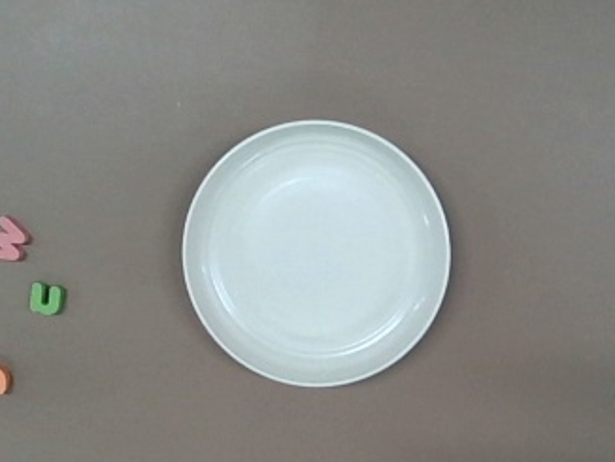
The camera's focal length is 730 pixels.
Input: What's the minimum gripper opening that fits around the beige plate (centimeters)? Answer in JSON.
Output: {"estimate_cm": 20.0}
Input: What's the distance to the beige plate from the camera position (centimeters)? Answer in JSON.
Output: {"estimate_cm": 55.9}
